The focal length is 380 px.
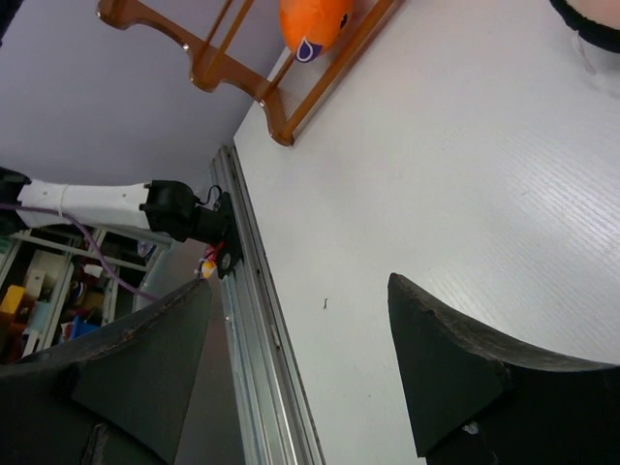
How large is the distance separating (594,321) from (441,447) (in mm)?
187

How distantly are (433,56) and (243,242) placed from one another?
39.1 cm

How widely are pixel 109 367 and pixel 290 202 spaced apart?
0.492 meters

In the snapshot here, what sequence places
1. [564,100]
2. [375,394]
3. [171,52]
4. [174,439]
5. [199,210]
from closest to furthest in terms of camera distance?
[174,439] < [564,100] < [375,394] < [199,210] < [171,52]

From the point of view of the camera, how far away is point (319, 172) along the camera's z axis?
0.521 metres

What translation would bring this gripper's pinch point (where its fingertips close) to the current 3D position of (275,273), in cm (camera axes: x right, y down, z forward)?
(-4.5, 3.4, 38.5)

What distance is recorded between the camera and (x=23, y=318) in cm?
209.6

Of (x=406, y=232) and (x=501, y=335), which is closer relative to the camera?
(x=501, y=335)

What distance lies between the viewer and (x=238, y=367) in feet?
1.736

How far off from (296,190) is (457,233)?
0.943 feet

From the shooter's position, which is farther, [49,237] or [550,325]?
[49,237]

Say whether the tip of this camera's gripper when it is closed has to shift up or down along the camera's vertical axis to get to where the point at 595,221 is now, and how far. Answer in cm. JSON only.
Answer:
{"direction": "up", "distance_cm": 2.8}

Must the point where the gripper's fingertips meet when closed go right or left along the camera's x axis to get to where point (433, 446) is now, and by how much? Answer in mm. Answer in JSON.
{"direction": "right", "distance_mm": 36}

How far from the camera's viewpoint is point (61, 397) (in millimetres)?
61

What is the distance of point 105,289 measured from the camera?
250.3 centimetres

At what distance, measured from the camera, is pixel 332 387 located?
14.74 inches

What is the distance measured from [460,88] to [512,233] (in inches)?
6.38

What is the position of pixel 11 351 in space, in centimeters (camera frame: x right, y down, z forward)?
(-158.2, 61.0, 199.1)

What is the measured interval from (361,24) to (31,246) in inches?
106.69

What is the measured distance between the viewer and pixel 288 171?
1.962 ft

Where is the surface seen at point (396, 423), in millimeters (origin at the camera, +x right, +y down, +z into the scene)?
(68, 151, 304)

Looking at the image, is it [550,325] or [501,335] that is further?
[550,325]

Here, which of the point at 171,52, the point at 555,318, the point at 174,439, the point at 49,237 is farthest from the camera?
the point at 49,237

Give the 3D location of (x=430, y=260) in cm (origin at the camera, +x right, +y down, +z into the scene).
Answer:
(10.2, 2.1, 32.8)

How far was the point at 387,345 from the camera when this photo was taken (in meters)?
0.336

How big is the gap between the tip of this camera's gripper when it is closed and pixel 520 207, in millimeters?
207

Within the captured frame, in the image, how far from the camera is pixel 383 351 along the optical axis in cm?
33.8
